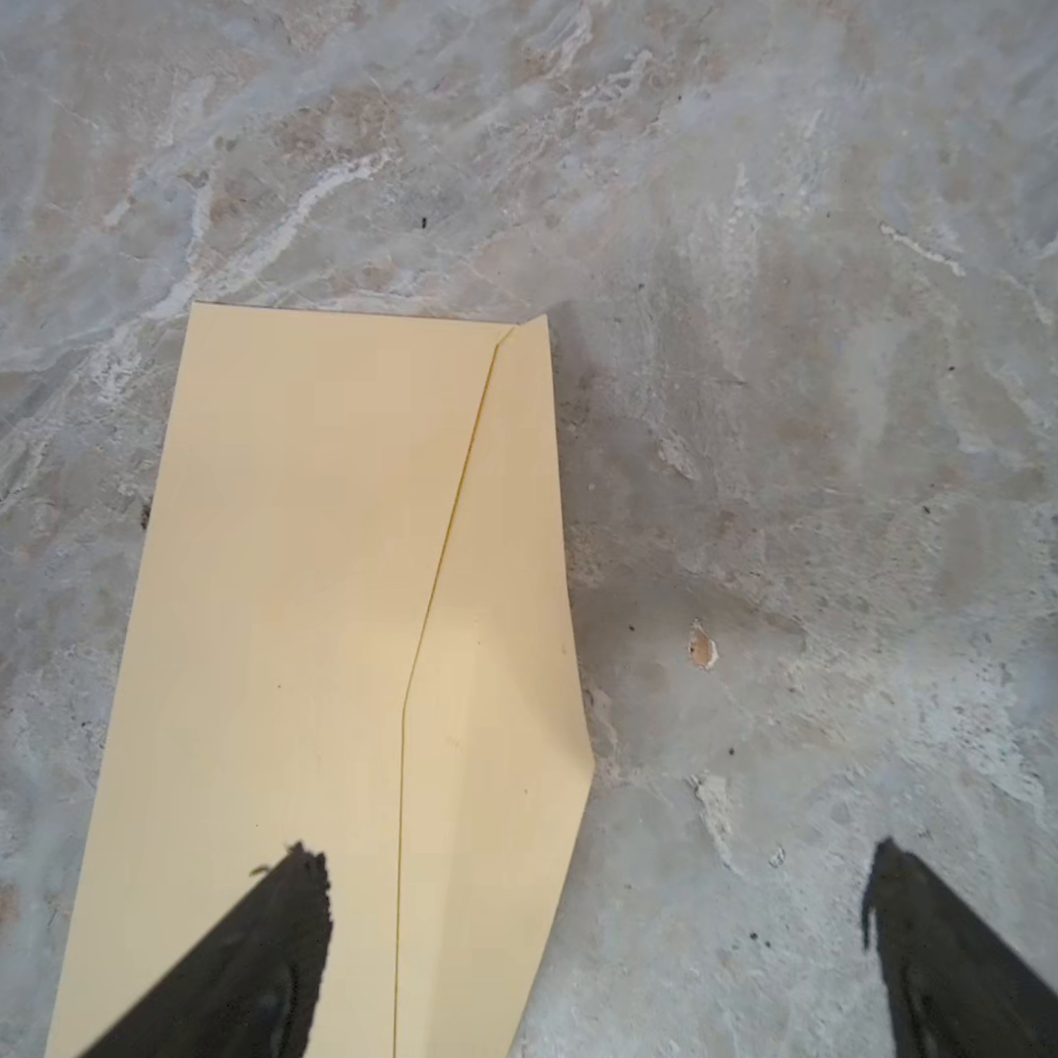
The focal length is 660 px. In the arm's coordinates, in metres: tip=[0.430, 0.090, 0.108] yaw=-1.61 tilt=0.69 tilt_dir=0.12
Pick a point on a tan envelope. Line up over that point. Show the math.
Tan envelope: at (350, 703)
Going straight down, the gripper lands at: (629, 782)
Gap right in the picture ≈ -0.082 m
Gap up in the picture ≈ 0.020 m
Picture right, in the arm's axes = (cos(yaw), sin(yaw)) = (cos(-1.61), sin(-1.61)) = (-0.039, -0.999)
Picture up, in the arm's axes = (-sin(yaw), cos(yaw)) = (0.999, -0.039)
Move = gap right × picture right + gap up × picture up = -0.082 × (-0.039, -0.999) + 0.020 × (0.999, -0.039) = (0.023, 0.081) m
Target = tip + move = (0.430, 0.090) + (0.023, 0.081) = (0.453, 0.171) m
Distance to move = √(0.023² + 0.081²) = 0.084 m
Already lined up (within 0.02 m)? 0.084 ≥ 0.02, so no
